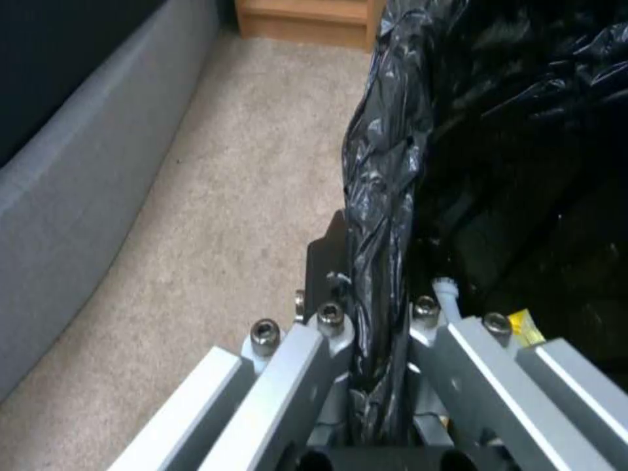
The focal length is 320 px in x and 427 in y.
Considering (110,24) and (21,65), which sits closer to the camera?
(21,65)

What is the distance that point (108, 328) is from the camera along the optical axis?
0.467 metres

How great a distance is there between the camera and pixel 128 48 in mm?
529

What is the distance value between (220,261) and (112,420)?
0.719ft

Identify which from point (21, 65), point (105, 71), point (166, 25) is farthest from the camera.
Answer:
point (166, 25)

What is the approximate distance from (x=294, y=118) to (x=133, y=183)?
34.0 centimetres

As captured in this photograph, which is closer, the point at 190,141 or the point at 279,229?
the point at 279,229

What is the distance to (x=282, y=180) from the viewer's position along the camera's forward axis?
24.02 inches

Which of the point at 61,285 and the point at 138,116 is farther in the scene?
the point at 138,116

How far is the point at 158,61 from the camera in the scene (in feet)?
1.960

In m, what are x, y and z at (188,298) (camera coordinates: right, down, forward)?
(-0.194, 0.075, 0.490)

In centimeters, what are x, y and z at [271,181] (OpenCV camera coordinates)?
(-8.1, -7.7, 61.2)

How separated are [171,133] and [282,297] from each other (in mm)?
405

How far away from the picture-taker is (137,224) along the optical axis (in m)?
0.574

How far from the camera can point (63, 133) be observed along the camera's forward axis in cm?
42.0

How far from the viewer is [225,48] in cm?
89.2

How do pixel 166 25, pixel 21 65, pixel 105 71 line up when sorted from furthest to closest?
pixel 166 25
pixel 105 71
pixel 21 65

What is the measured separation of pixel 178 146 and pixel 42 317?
0.354 metres

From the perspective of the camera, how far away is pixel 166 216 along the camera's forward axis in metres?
0.582

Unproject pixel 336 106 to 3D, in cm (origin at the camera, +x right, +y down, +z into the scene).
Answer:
(5.3, -21.7, 71.9)

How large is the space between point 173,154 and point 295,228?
319mm

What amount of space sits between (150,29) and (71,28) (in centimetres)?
15.5

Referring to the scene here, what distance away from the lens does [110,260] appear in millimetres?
524
